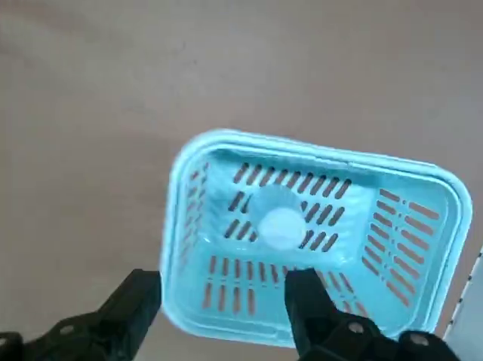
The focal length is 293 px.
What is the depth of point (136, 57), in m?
0.374
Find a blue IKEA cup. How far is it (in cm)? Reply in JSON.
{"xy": [281, 223], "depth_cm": 33.0}
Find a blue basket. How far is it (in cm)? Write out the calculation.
Location: (317, 156)
Opposite edges: (163, 226), (456, 267)
Size in the image = sqrt((456 - 163)^2 + (267 - 226)^2) = 296 px
Actual size: about 27.8 cm
Depth = focal length * actual size / size in the image = 293 * 27.8 / 296 = 27.5 cm
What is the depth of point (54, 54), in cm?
37.1
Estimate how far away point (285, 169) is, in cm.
40.6
